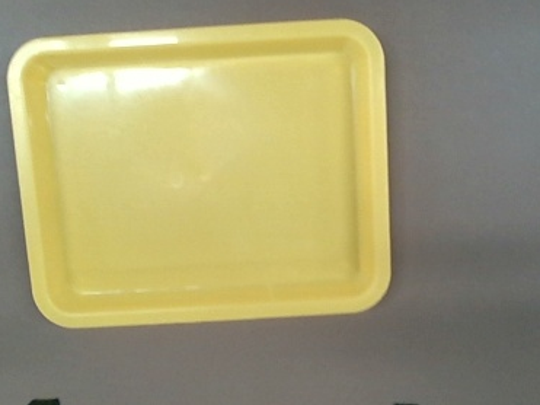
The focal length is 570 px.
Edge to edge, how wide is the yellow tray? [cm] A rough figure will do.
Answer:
Roughly 33 centimeters
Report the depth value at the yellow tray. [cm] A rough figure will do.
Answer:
Roughly 53 centimeters
